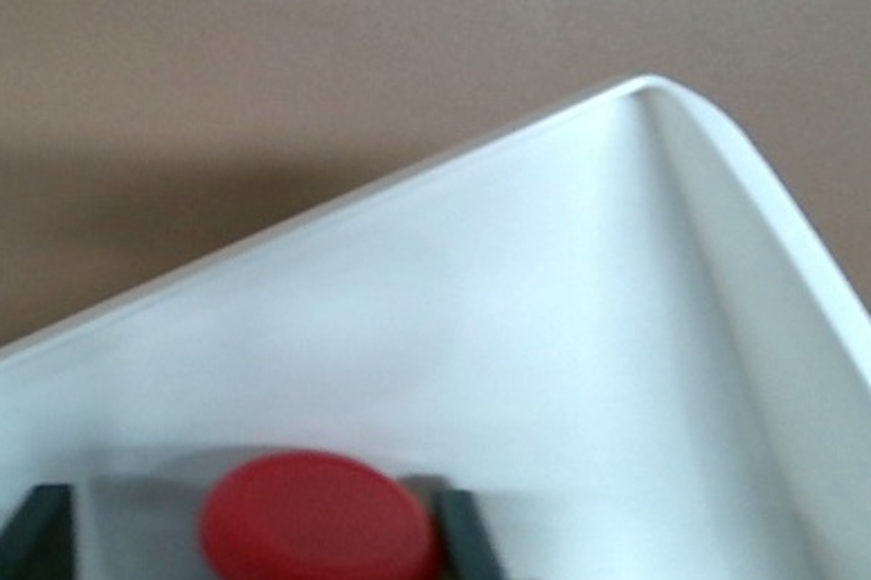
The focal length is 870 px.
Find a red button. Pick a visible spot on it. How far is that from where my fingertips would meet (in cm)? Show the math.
Where the fingertips would meet: pixel (258, 531), depth ~ 16.4 cm
Red button: pixel (313, 536), depth ~ 14.1 cm
Forward = object depth - fingertip depth = 14.1 - 16.4 = -2.3 cm
Right of the fingertips ~ 1.0 cm
Down from the fingertips ~ -0.8 cm
Distance = sqrt(forward**2 + right**2 + down**2) = sqrt((-2.3)**2 + 1.0**2 + (-0.8)**2) = 2.6 cm
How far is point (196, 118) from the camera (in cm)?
29.1
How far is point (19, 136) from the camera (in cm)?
29.3
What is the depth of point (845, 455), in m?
0.133
